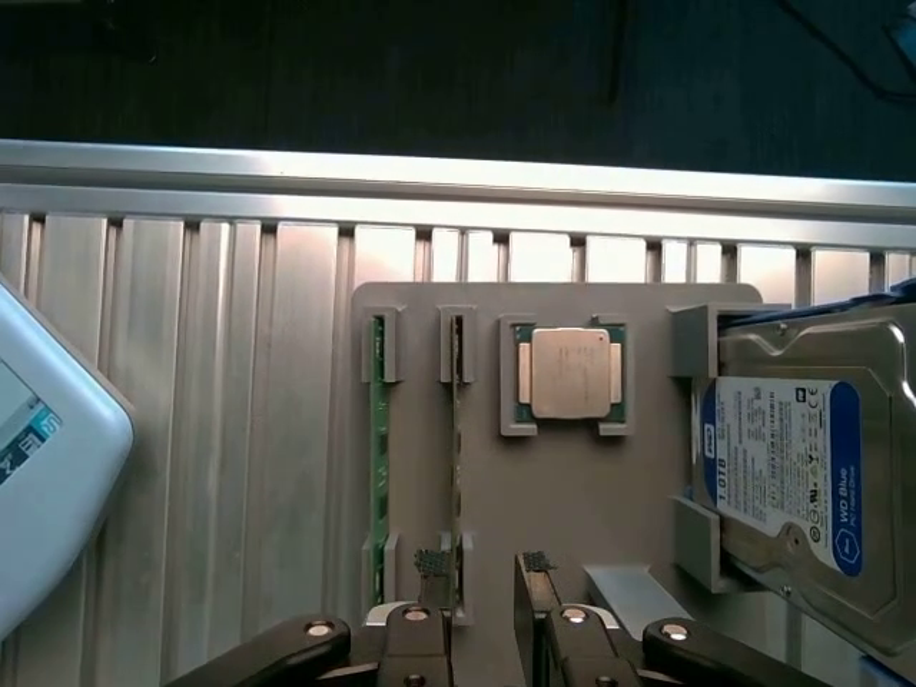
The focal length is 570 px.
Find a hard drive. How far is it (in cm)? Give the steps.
Position in the image: (806, 421)
Edges: (804, 314), (804, 611)
Apparent span = 611 - 314 = 297 px
True span ~ 10.2 cm
Depth = focal length * true span / apparent span = 570 * 10.2 / 297 = 19.6 cm
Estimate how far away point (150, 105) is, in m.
1.125
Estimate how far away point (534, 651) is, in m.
0.114
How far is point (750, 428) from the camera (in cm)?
22.2
